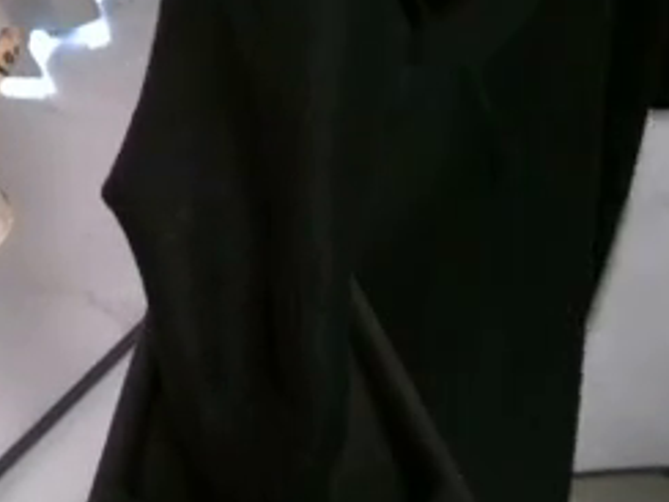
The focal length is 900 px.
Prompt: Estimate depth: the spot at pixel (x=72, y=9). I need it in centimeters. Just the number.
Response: 161.7

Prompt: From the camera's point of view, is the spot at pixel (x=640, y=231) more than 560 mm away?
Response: Yes

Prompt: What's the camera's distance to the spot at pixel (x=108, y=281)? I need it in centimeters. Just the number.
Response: 131.3

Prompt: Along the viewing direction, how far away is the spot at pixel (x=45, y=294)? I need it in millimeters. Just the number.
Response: 1307

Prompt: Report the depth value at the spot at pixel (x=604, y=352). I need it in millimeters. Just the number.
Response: 1174

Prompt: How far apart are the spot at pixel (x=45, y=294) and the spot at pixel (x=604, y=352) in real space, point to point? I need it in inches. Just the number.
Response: 30.5

